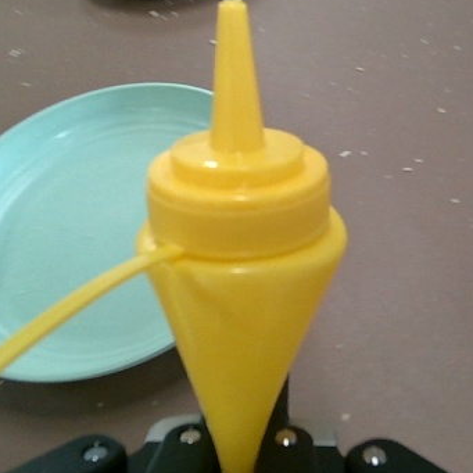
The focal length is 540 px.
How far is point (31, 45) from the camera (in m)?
0.45
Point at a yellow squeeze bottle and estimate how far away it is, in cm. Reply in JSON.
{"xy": [239, 190], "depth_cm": 9.8}
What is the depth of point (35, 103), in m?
0.40
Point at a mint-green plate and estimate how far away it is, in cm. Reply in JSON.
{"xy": [45, 211], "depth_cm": 32.1}
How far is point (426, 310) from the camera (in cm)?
25.8
